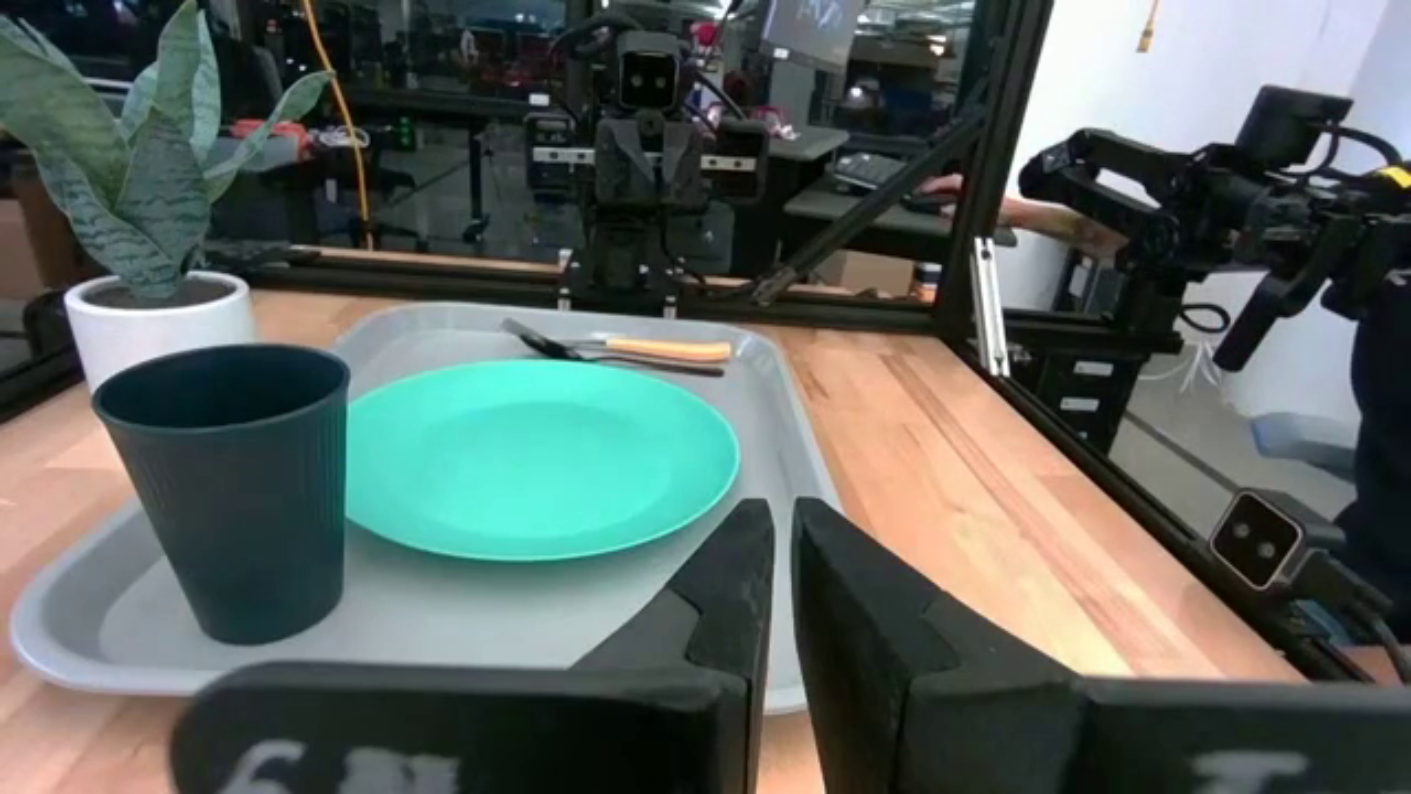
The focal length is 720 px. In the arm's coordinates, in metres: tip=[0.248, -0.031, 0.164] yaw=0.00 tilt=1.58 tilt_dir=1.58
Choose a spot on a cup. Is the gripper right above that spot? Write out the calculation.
Cup: pixel (272, 451)
Where the gripper would land: below the picture
Offset right in the picture ≈ -0.163 m
Offset up in the picture ≈ 0.138 m
Picture right, in the arm's axes = (cos(yaw), sin(yaw)) = (cos(0.00), sin(0.00)) = (1.000, 0.000)
Picture up, in the arm's axes = (-sin(yaw), cos(yaw)) = (0.000, 1.000)
Move = offset right × picture right + offset up × picture up = -0.163 × (1.000, 0.000) + 0.138 × (0.000, 1.000) = (-0.163, 0.138) m
Target = tip + move = (0.248, -0.031) + (-0.163, 0.138) = (0.085, 0.107) m
Length of the move = √((-0.163)² + 0.138²) = 0.214 m
Lined up (within 0.02 m)? 0.214 ≥ 0.02, so no
